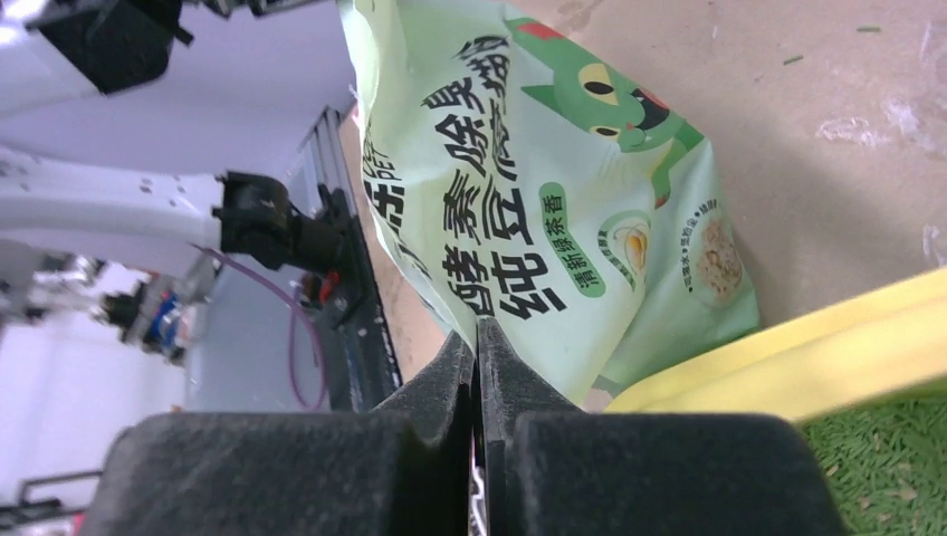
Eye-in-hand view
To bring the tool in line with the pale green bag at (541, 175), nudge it right.
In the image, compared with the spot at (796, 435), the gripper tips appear higher.
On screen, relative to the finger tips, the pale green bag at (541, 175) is higher.
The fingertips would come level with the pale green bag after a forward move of 8 centimeters.
